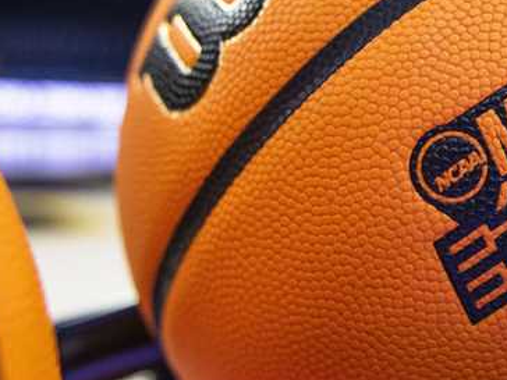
[request] How far away from the viewer does the black metal pole at (x=103, y=350) sit, in millimetres? Digits only.
[reply] 570
